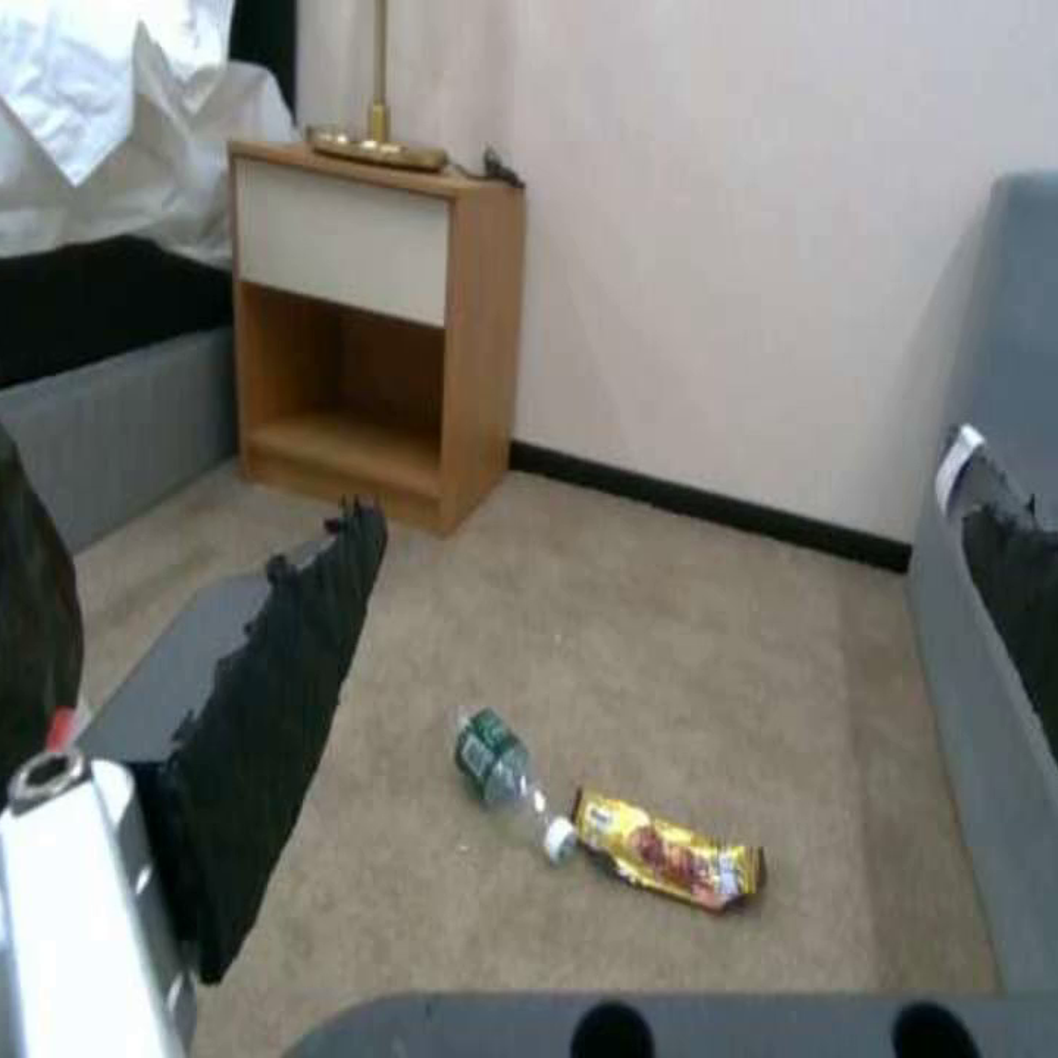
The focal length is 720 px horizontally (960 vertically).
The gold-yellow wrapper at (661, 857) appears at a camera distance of 29 inches.
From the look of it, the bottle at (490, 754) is 30 inches from the camera.
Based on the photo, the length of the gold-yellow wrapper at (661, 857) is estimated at 8 inches.
